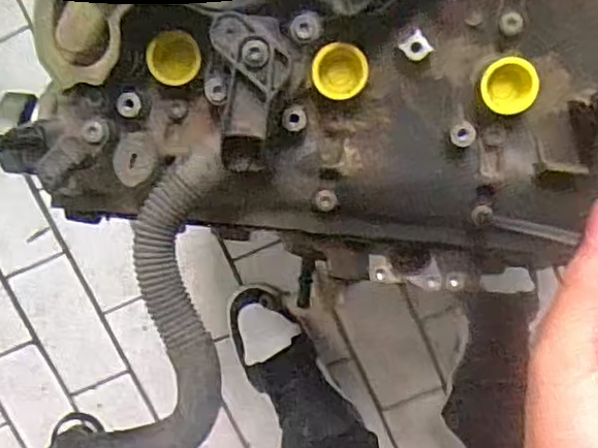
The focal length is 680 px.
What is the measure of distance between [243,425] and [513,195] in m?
0.763

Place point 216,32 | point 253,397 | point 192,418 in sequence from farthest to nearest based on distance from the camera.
point 253,397 > point 192,418 > point 216,32

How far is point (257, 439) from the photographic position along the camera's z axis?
3.412 ft

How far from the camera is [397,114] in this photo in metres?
0.372

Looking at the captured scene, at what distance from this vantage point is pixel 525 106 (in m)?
0.357

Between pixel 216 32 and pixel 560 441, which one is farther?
pixel 216 32

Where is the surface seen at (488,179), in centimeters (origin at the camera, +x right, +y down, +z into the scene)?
(10.5, -2.5, 38.4)

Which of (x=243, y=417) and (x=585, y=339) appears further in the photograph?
(x=243, y=417)

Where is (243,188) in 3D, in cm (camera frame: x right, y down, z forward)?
(-3.2, -2.0, 38.4)

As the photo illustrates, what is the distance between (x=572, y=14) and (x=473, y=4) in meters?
0.052

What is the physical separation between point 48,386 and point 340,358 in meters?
0.445

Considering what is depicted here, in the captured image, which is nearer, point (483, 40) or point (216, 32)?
point (216, 32)

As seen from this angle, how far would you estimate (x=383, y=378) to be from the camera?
0.996m

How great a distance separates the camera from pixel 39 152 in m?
0.342

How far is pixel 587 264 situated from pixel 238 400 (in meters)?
0.841

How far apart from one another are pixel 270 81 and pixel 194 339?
0.137 metres

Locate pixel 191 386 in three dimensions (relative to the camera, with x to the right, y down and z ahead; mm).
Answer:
(-56, 84, 348)

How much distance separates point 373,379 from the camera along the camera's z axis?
1.001 metres

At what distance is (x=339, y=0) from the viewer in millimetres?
335

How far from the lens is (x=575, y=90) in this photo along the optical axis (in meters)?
0.367

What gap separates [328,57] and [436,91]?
6.2 cm

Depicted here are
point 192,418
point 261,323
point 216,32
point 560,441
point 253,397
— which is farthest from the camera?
point 253,397

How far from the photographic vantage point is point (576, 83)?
366mm
